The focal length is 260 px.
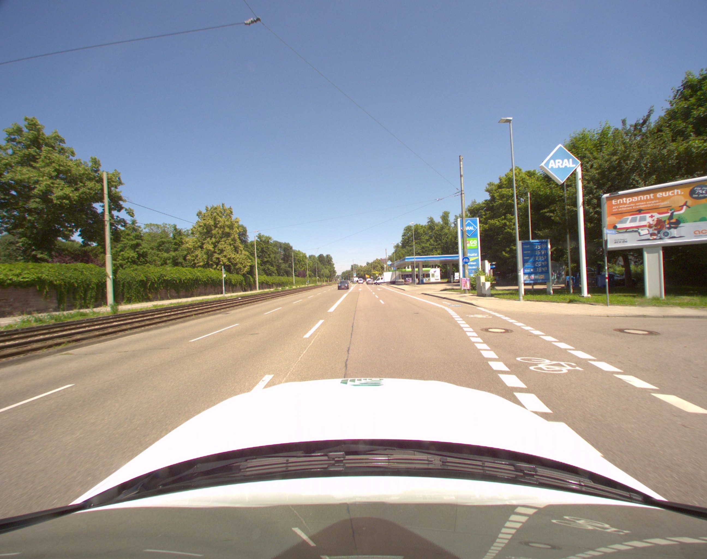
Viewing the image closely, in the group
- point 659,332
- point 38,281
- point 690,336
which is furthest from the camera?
point 38,281

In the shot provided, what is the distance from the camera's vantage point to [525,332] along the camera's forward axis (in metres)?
7.26

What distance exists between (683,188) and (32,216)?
38566 mm

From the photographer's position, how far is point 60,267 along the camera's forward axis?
57.7 feet

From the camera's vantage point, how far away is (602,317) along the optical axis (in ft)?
31.8

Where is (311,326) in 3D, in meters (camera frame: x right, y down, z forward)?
(-1.50, 1.53, 8.48)

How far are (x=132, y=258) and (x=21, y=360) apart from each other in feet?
156

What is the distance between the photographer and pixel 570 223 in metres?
15.9

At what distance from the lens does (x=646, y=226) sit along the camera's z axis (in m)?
12.7

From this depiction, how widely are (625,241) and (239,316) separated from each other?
19182mm

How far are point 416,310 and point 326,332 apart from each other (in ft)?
21.5

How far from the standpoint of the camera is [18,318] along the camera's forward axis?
13.8 meters

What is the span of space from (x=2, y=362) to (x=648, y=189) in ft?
76.8

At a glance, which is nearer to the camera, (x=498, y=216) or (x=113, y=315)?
(x=113, y=315)

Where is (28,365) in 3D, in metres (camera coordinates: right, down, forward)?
(-6.73, 1.76, 5.39)

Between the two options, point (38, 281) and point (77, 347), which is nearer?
point (77, 347)

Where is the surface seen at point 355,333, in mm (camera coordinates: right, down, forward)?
(-86, 1491, 7185)

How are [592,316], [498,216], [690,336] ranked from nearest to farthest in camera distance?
[690,336] → [592,316] → [498,216]

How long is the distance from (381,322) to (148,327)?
8.60 meters

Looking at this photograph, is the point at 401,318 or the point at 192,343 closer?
the point at 192,343

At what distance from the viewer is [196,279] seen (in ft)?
105

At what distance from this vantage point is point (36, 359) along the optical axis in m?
5.89

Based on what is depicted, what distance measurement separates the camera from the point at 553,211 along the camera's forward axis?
731 inches
